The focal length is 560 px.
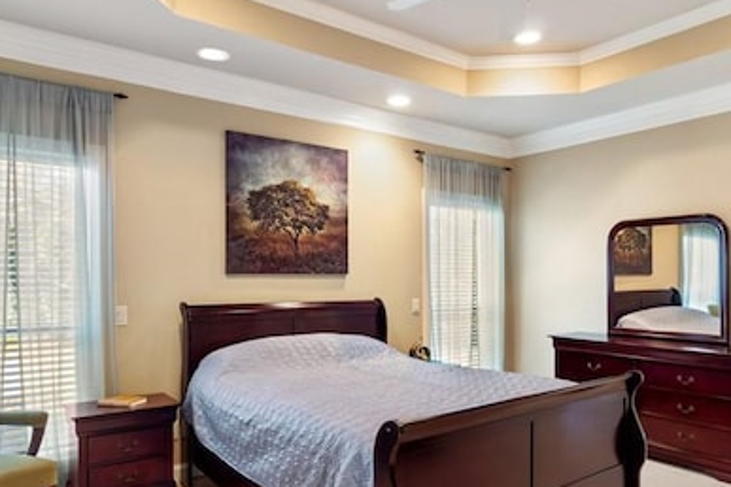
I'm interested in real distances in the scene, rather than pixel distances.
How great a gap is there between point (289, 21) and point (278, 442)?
2.54 metres

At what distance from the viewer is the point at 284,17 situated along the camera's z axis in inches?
143

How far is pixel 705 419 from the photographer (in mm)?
3671

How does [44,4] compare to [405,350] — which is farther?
[405,350]

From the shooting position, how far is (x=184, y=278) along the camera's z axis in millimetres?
3924

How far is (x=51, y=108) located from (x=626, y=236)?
4.37 metres

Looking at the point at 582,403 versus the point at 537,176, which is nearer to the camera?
the point at 582,403

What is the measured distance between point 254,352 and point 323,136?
189cm

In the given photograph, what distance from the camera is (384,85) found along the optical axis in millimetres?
4259

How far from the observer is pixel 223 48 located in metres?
3.67

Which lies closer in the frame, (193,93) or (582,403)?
(582,403)

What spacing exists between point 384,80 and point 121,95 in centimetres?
175

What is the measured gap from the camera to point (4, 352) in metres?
3.31

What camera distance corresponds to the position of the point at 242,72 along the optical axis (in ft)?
13.5

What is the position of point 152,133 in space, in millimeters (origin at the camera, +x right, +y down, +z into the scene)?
(-1404, -719, 3889)

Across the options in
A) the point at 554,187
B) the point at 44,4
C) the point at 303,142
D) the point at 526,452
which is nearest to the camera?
the point at 526,452

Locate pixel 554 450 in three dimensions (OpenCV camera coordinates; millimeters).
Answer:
(878, 959, 2457)

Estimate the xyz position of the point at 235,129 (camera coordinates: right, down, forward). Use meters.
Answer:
(-0.93, -0.81, 4.22)

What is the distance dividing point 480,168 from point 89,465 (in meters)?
4.11

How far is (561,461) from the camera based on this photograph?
249cm

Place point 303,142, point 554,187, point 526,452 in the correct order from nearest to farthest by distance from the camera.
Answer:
point 526,452 < point 303,142 < point 554,187

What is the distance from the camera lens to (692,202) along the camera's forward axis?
434cm

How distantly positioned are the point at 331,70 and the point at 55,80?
5.59ft
